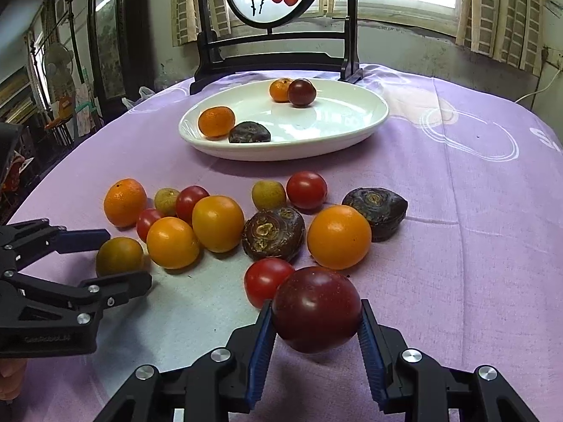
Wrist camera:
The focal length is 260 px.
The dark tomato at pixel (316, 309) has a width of 0.04 m.
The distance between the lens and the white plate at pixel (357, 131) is 0.22 m.
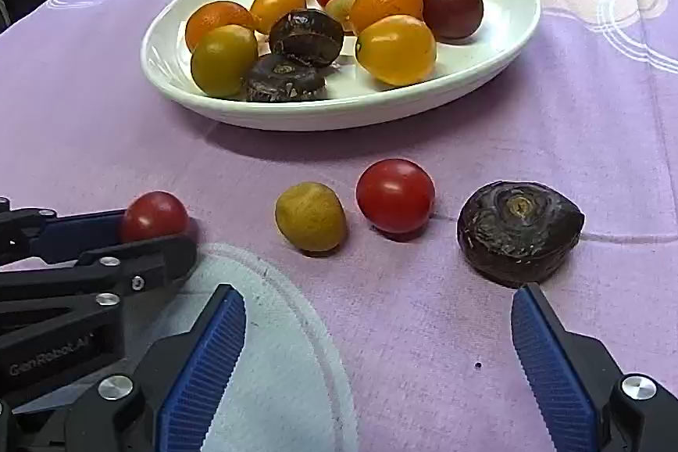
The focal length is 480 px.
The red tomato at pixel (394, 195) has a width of 0.03 m.
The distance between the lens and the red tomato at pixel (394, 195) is 0.18 m.
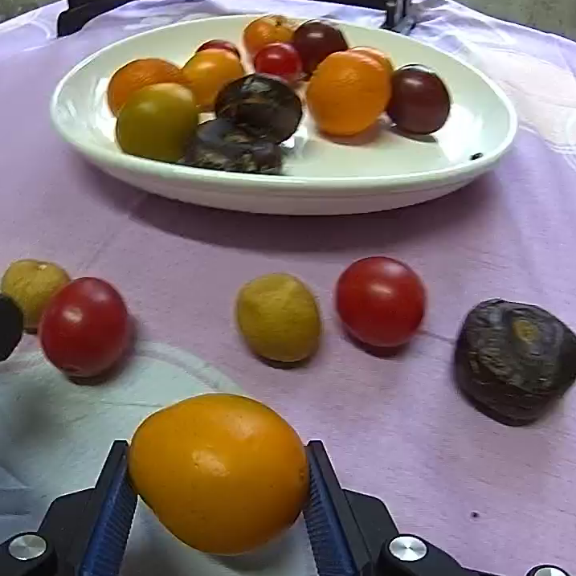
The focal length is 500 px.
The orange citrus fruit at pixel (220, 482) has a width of 0.03 m.
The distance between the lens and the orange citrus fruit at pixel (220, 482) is 0.10 m.
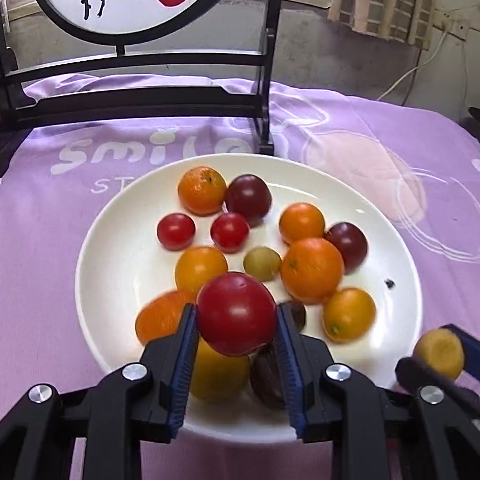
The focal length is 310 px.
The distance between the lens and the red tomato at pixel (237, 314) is 0.11 m.
